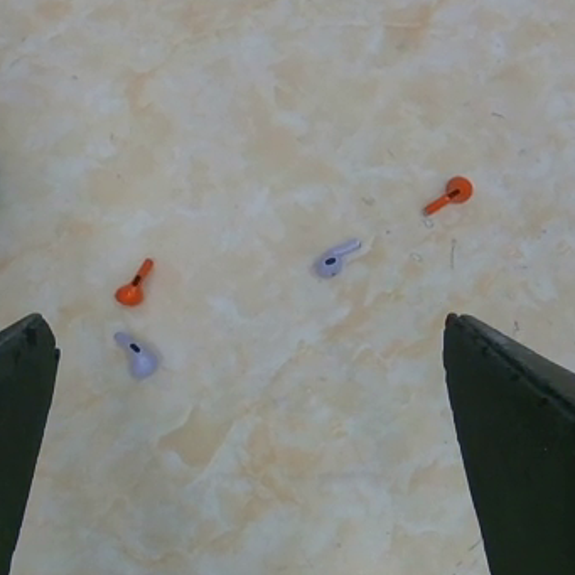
Prompt: Can you see if the red earbud at (134,285) is left of the fingertips?
Response: Yes.

Prompt: Estimate how much forward motion is left before the fingertips come level with the red earbud at (134,285). (Unit: centimetres)
Response: 15.5cm.

